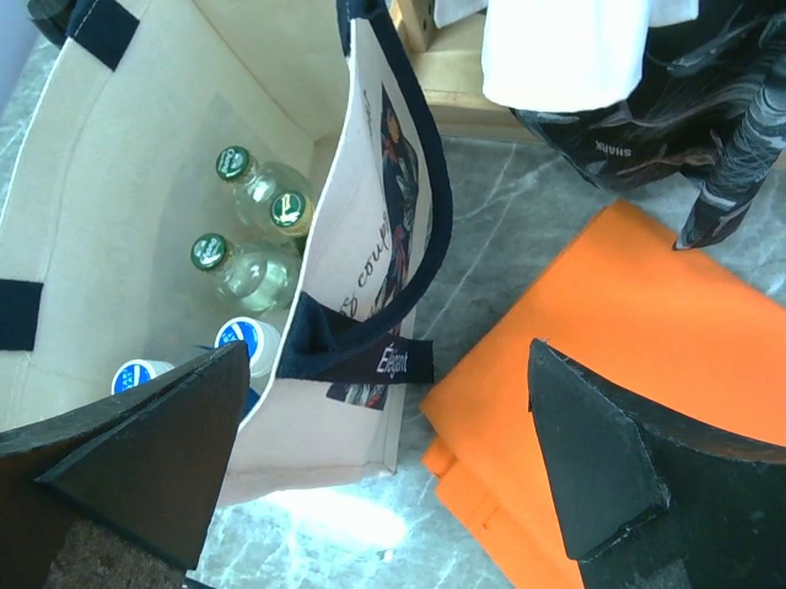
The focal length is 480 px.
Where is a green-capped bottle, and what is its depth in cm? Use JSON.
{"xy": [285, 214], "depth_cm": 29.5}
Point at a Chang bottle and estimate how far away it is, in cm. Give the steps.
Location: (254, 275)
Opposite edges: (237, 305), (248, 243)
Size in pixels = √((248 − 237)² + (305 − 243)²) = 63 px
Real size ≈ 4.8 cm
Depth = focal length × real size / size in pixels = 480 × 4.8 / 63 = 36.6 cm
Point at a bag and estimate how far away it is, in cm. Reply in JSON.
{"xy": [162, 82], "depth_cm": 33.8}
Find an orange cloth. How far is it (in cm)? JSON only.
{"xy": [651, 315], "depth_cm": 37.0}
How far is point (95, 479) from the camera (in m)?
0.078
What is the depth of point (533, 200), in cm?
45.8
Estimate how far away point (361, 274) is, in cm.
27.6
